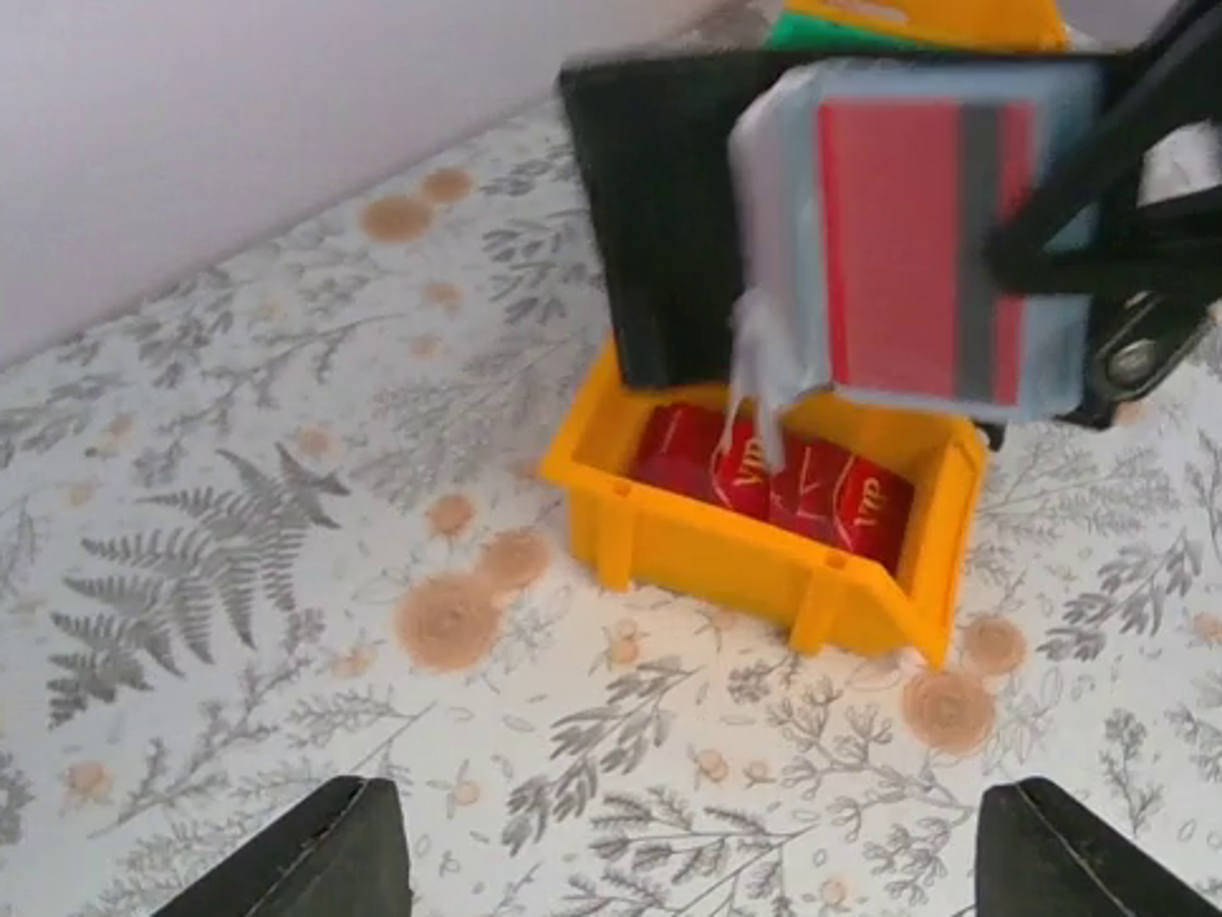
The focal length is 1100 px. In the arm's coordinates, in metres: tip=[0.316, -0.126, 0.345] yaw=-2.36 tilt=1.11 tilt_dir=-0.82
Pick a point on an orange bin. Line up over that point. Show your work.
Orange bin: pixel (660, 539)
Going straight down, the gripper lands: below the picture
Gap right in the picture ≈ 0.004 m
Gap up in the picture ≈ 0.221 m
Picture right, in the arm's axes = (cos(yaw), sin(yaw)) = (cos(-2.36), sin(-2.36)) = (-0.710, -0.704)
Picture up, in the arm's axes = (-sin(yaw), cos(yaw)) = (0.704, -0.710)
Move = gap right × picture right + gap up × picture up = 0.004 × (-0.710, -0.704) + 0.221 × (0.704, -0.710) = (0.153, -0.160) m
Goal = tip + move = (0.316, -0.126) + (0.153, -0.160) = (0.469, -0.286) m
Length of the move = √(0.153² + (-0.160)²) = 0.221 m
Lined up to begin with (within 0.02 m)? 0.221 ≥ 0.02, so no
